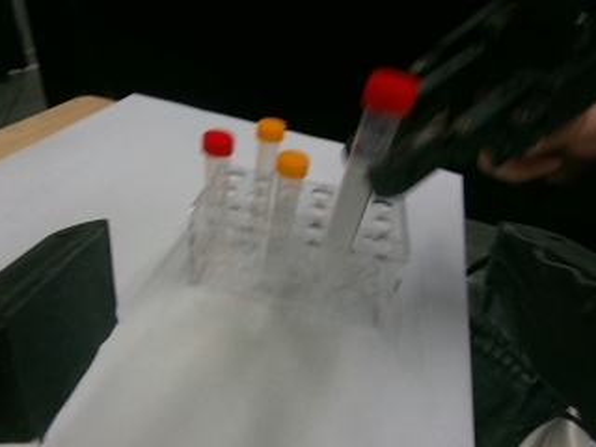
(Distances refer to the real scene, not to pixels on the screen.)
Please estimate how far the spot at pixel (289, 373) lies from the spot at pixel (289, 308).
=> approximately 5.7 cm
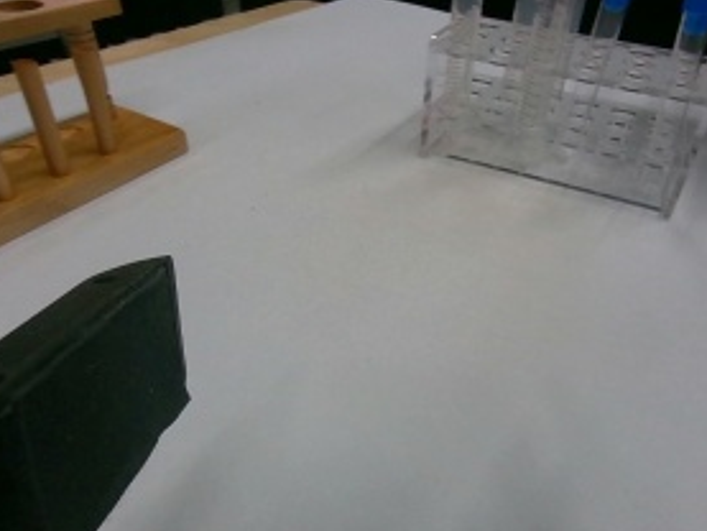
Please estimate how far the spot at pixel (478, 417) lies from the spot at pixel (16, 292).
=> approximately 20.0 cm
